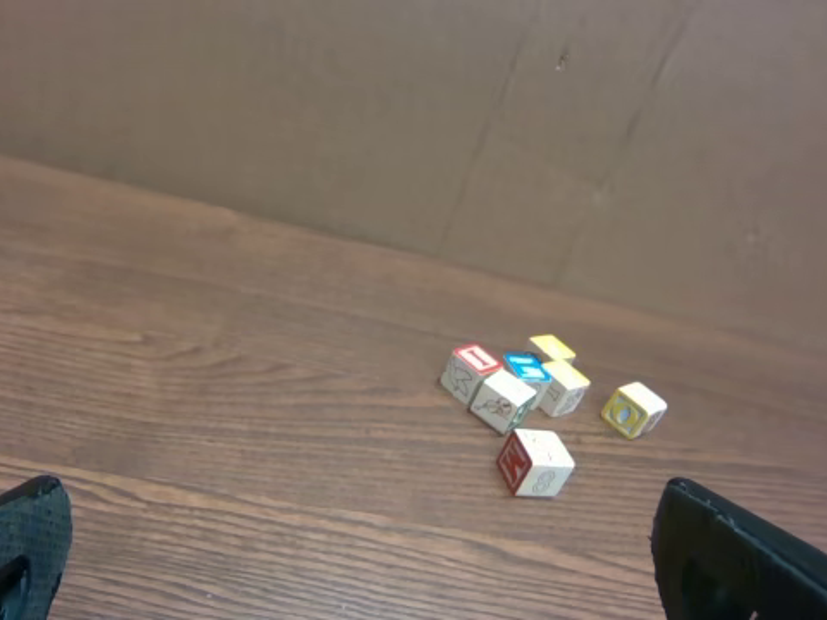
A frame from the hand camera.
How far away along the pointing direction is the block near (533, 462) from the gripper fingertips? ~7.5 inches
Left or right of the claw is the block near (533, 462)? Right
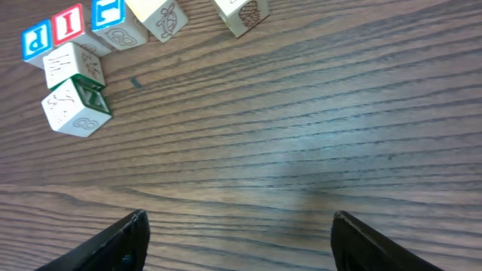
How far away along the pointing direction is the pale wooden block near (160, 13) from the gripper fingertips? ~5.0 inches
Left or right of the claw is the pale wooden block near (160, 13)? Left
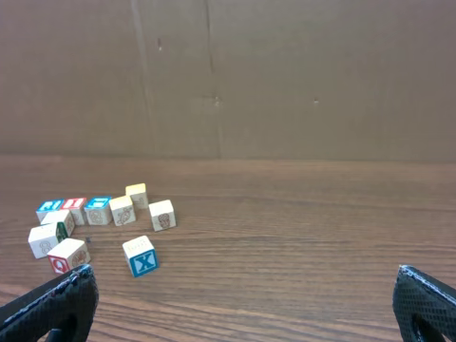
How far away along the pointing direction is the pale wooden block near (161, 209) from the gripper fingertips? ~11.6 inches
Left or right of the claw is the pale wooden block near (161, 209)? Left
